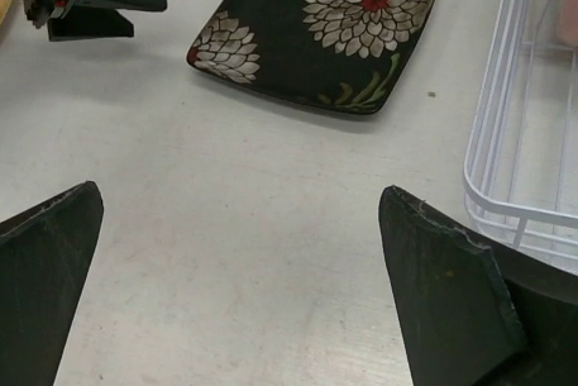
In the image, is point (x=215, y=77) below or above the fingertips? Above
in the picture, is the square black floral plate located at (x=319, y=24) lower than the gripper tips No
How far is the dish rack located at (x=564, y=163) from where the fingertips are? Around 312 mm
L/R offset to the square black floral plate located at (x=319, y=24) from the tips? 61 mm to the right
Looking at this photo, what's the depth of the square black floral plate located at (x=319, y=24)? Around 475 mm
